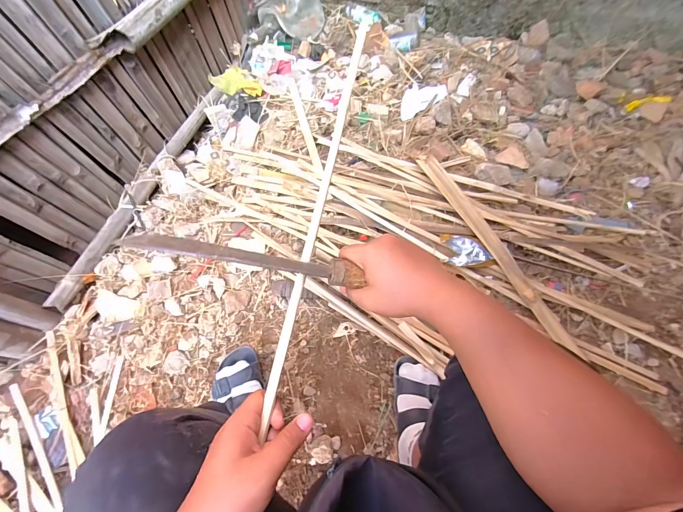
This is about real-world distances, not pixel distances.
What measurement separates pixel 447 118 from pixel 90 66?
0.97 m

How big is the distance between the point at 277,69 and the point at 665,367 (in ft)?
4.64

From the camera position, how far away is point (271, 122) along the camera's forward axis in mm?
1076

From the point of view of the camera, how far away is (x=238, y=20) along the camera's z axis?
1192mm

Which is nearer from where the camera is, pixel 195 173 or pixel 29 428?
pixel 29 428

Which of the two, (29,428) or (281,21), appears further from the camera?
(281,21)

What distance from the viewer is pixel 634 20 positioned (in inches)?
41.86

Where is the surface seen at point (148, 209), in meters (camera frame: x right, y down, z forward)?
(-0.550, -0.133, 0.899)

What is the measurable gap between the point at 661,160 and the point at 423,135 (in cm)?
63.8

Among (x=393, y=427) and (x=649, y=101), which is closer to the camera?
(x=393, y=427)

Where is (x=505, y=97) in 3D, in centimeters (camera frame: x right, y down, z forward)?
(53.8, -51.9, 103.8)

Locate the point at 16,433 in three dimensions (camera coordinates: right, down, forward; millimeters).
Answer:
(-673, 367, 651)

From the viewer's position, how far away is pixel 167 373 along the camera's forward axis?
0.74 metres

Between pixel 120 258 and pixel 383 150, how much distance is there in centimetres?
79.4

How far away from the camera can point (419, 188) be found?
2.949ft

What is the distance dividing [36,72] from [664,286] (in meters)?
1.53

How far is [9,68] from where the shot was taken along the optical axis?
62.7 cm

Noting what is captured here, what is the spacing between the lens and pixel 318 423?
705 millimetres

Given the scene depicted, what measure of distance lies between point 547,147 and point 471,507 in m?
0.97

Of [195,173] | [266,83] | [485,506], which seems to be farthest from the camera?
[266,83]

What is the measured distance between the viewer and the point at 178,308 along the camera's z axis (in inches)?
31.79

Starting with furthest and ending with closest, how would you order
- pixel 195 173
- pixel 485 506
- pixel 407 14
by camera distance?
1. pixel 407 14
2. pixel 195 173
3. pixel 485 506

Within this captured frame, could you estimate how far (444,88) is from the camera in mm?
1061
